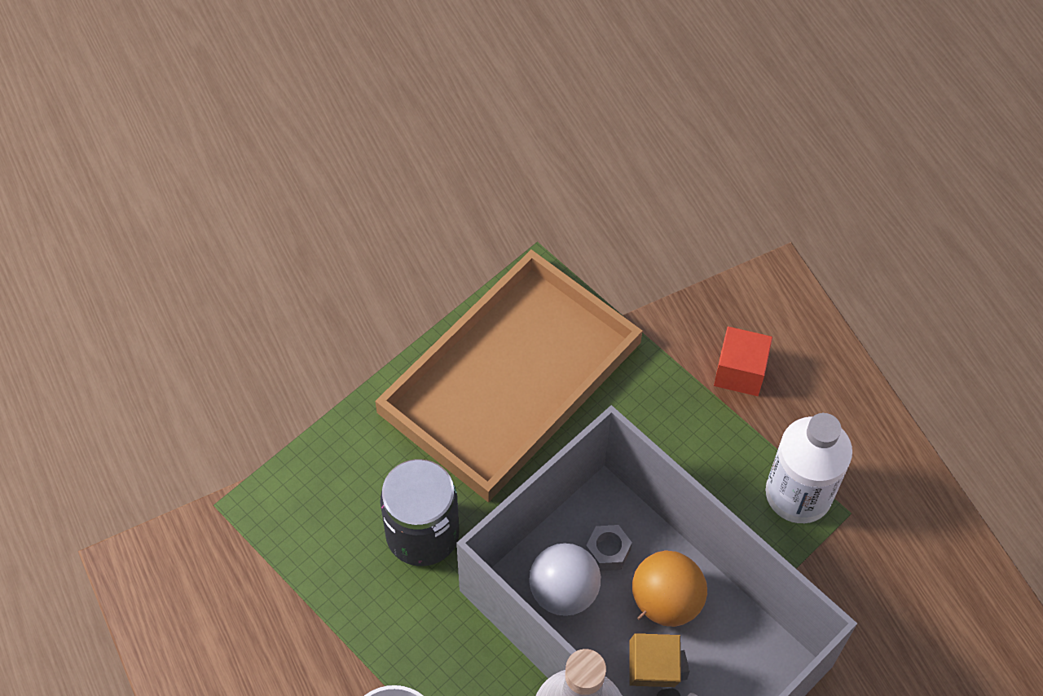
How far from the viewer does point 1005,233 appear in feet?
9.384

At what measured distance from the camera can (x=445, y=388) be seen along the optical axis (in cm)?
164.4

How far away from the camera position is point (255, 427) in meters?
2.653

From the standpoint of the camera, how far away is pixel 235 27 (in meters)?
3.074

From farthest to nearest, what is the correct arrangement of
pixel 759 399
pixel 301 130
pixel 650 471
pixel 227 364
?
1. pixel 301 130
2. pixel 227 364
3. pixel 759 399
4. pixel 650 471

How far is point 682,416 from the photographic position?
1.634 m

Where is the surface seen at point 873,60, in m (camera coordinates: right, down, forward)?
(0.671, -0.548, 3.051)

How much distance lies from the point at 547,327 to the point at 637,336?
0.098 meters

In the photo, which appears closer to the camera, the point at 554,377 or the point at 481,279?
the point at 554,377

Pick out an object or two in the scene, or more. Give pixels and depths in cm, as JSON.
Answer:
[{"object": "tray", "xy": [508, 374], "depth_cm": 165.2}, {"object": "ball", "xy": [565, 579], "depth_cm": 145.7}]

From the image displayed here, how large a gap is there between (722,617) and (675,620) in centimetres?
6.8

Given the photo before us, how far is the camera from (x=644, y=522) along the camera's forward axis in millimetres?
1573

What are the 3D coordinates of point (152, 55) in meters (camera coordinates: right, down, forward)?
(-0.701, -0.557, 3.038)

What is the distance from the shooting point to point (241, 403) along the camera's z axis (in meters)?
2.675

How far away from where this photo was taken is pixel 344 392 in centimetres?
268.7

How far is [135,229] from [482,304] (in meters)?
1.352

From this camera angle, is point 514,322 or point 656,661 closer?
point 656,661

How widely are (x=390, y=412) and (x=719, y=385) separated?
1.115 ft
